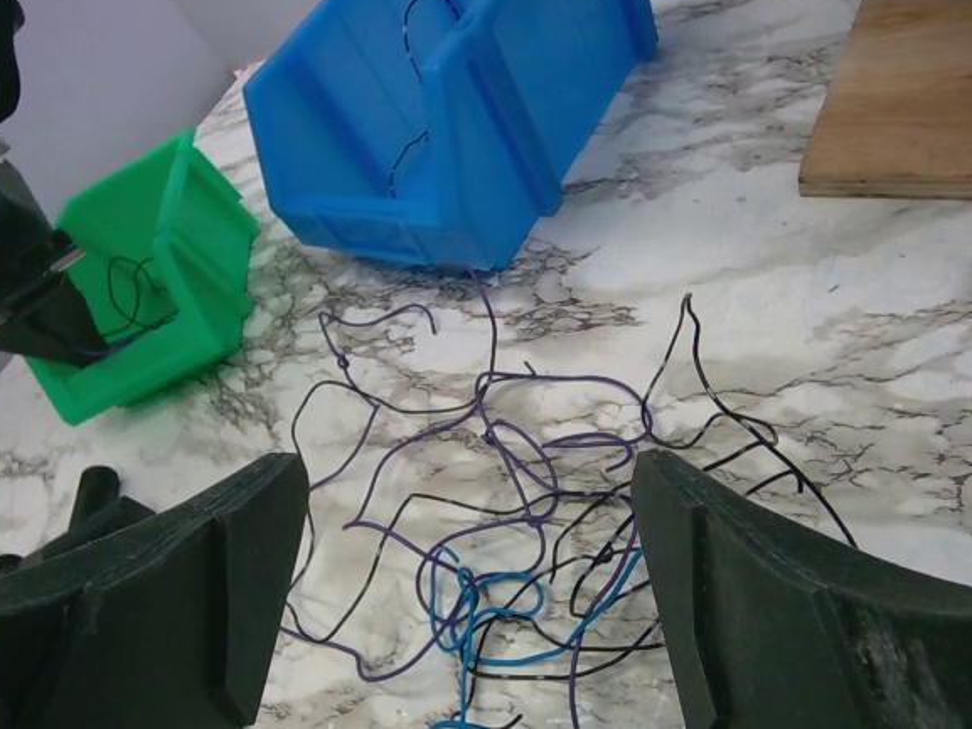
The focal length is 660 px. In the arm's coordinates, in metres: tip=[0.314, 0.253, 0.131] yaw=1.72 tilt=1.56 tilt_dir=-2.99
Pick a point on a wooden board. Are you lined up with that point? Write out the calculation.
Wooden board: at (925, 108)
Where the gripper would land if lowered straight down: (602, 616)
Offset right in the image ≈ 0.171 m
Offset up in the image ≈ 0.190 m
Image right, in the arm's axes = (cos(yaw), sin(yaw)) = (cos(1.72), sin(1.72)) = (-0.149, 0.989)
Image up, in the arm's axes = (-sin(yaw), cos(yaw)) = (-0.989, -0.149)
Move = offset right × image right + offset up × image up = 0.171 × (-0.149, 0.989) + 0.190 × (-0.989, -0.149) = (-0.213, 0.141) m
Target = tip + move = (0.314, 0.253) + (-0.213, 0.141) = (0.101, 0.394) m
Length of the move = √((-0.213)² + 0.141²) = 0.255 m
Lined up (within 0.02 m)? 0.255 ≥ 0.02, so no
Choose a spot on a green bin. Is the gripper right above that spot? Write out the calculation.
Green bin: at (162, 231)
Where the gripper would land if lowered straight down: (602, 616)
Offset right in the image ≈ -0.220 m
Offset up in the image ≈ 0.239 m
Image right, in the arm's axes = (cos(yaw), sin(yaw)) = (cos(1.72), sin(1.72)) = (-0.149, 0.989)
Image up, in the arm's axes = (-sin(yaw), cos(yaw)) = (-0.989, -0.149)
Move = offset right × image right + offset up × image up = -0.220 × (-0.149, 0.989) + 0.239 × (-0.989, -0.149) = (-0.204, -0.253) m
Target = tip + move = (0.314, 0.253) + (-0.204, -0.253) = (0.110, 0.000) m
Length of the move = √((-0.204)² + (-0.253)²) = 0.325 m
Lined up (within 0.02 m)? 0.325 ≥ 0.02, so no
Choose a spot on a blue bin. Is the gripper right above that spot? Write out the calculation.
Blue bin: at (443, 127)
Where the gripper would land if lowered straight down: (602, 616)
Offset right in the image ≈ -0.022 m
Offset up in the image ≈ 0.188 m
Image right, in the arm's axes = (cos(yaw), sin(yaw)) = (cos(1.72), sin(1.72)) = (-0.149, 0.989)
Image up, in the arm's axes = (-sin(yaw), cos(yaw)) = (-0.989, -0.149)
Move = offset right × image right + offset up × image up = -0.022 × (-0.149, 0.989) + 0.188 × (-0.989, -0.149) = (-0.183, -0.050) m
Target = tip + move = (0.314, 0.253) + (-0.183, -0.050) = (0.131, 0.203) m
Length of the move = √((-0.183)² + (-0.050)²) = 0.190 m
Lined up (within 0.02 m)? 0.190 ≥ 0.02, so no
